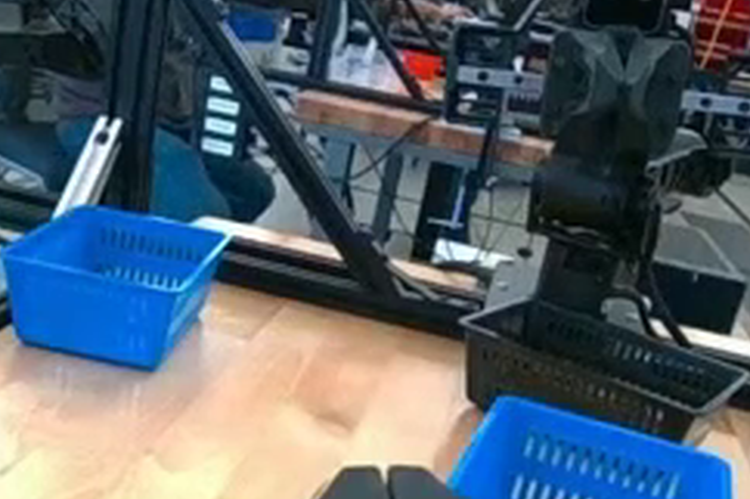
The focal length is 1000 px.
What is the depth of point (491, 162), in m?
1.873
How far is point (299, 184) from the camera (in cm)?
74.7
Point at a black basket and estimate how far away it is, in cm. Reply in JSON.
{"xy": [612, 388], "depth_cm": 56.9}
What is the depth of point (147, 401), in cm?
55.4
